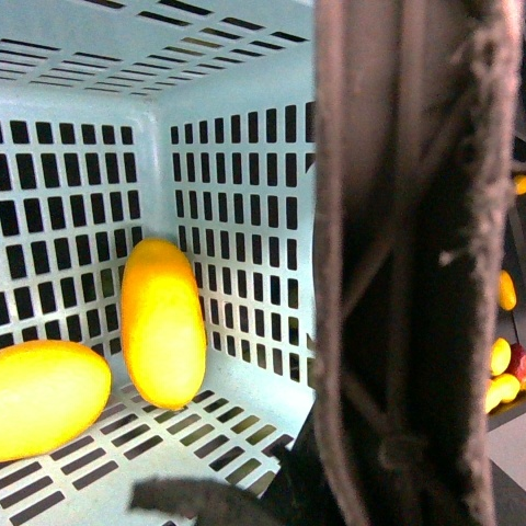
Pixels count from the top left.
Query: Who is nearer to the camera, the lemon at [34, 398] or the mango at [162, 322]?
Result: The lemon.
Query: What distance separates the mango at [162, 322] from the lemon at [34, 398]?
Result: 7.7 centimetres or so.
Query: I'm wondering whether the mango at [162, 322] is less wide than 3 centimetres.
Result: No.
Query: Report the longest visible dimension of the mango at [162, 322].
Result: 11.3 centimetres.
